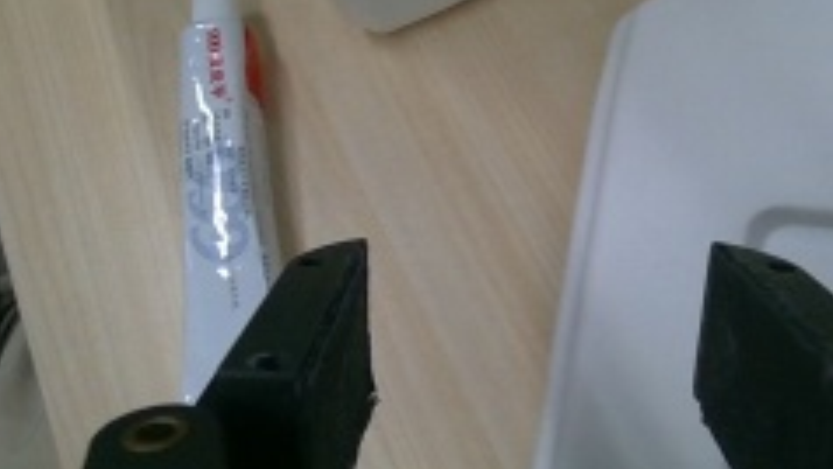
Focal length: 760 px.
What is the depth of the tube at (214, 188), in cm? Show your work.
Actual size ≈ 2.2 cm
Endpoints: (184, 189), (268, 187)
Size in the image = √((268 − 184)² + (189 − 187)²) = 84 px
Depth = focal length × actual size / size in the image = 760 × 2.2 / 84 = 19.9 cm
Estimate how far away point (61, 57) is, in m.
0.252
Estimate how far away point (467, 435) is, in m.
0.187
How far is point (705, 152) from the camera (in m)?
0.169
